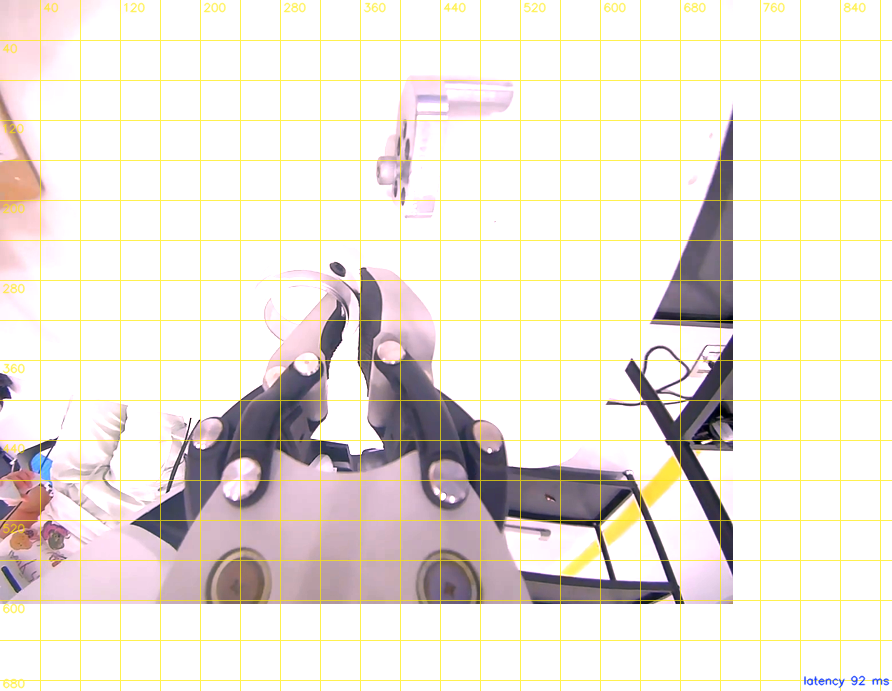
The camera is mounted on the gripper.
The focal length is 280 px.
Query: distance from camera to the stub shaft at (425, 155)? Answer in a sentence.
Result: It's 8.2 centimetres away.
